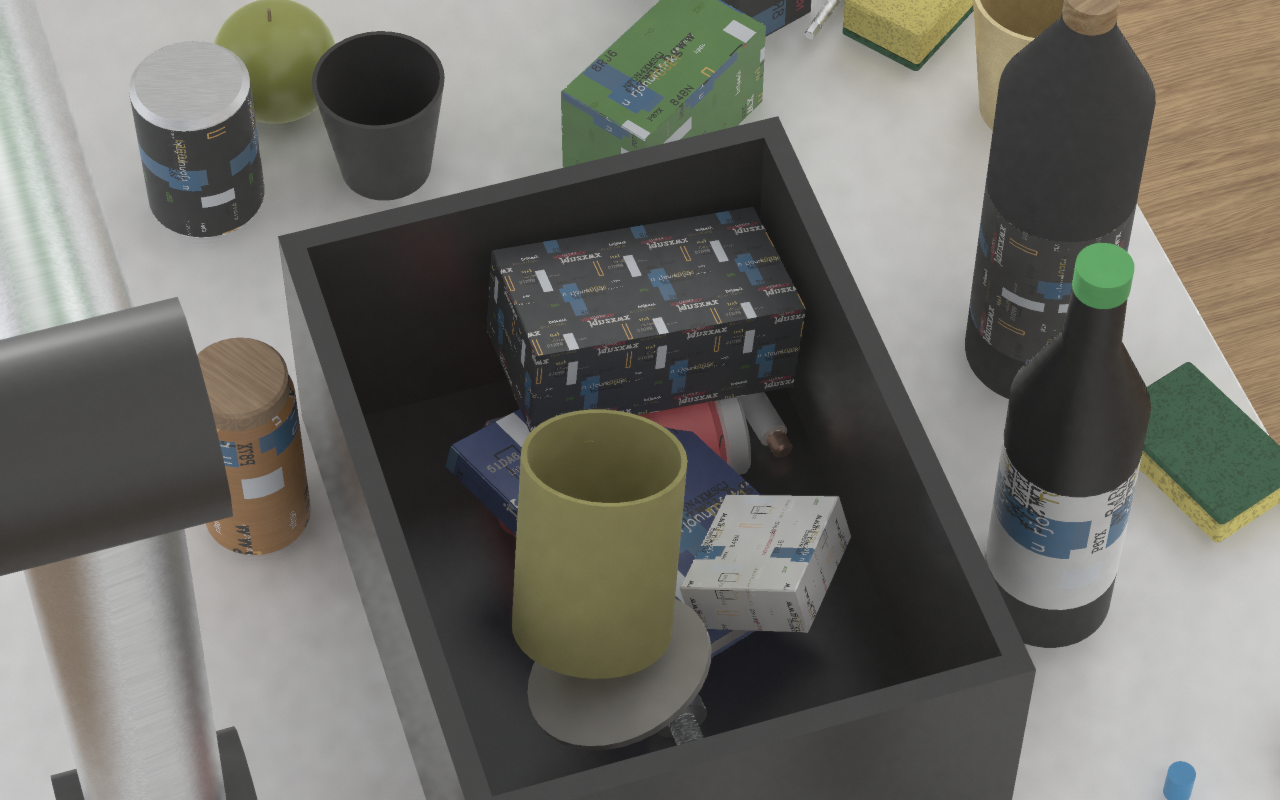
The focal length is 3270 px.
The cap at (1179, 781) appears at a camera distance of 181 centimetres.
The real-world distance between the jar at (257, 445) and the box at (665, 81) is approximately 39 centimetres.
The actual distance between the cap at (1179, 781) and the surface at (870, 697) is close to 24 centimetres.
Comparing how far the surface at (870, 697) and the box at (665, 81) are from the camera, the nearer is the surface at (870, 697).
